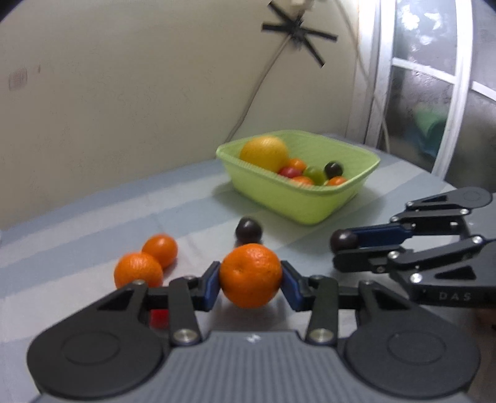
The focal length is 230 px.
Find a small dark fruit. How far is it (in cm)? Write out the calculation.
Pixel: (248, 230)
Endpoints: (235, 230), (262, 230)
Size in pixels = 262 − 235 = 27 px
Physical size ≈ 2.5 cm
Depth = focal length × physical size / size in pixels = 230 × 2.5 / 27 = 21.3 cm
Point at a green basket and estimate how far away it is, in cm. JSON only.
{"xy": [307, 205], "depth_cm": 21.9}
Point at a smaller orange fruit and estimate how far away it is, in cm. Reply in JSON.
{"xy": [162, 246], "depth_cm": 18.1}
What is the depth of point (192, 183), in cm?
32.7
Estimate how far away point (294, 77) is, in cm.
43.1
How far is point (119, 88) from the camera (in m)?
0.261
